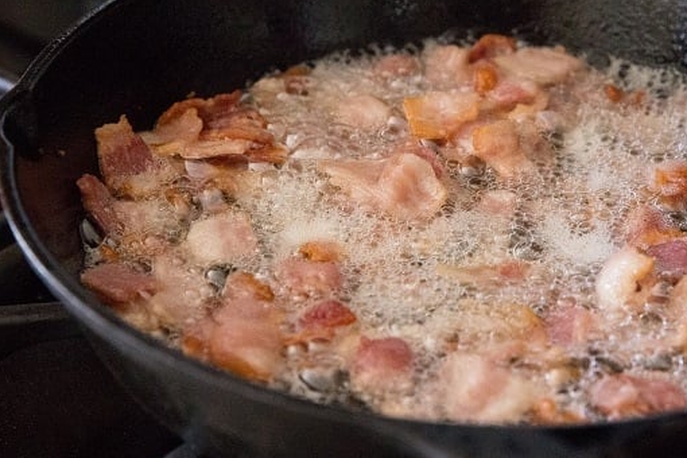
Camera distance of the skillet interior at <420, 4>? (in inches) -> About 20.8 inches
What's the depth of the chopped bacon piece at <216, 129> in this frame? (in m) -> About 0.485 metres
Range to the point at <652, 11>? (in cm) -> About 51.9 centimetres
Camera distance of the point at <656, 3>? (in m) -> About 0.518 metres
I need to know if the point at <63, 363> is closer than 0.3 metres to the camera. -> No
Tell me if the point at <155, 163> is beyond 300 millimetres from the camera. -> Yes
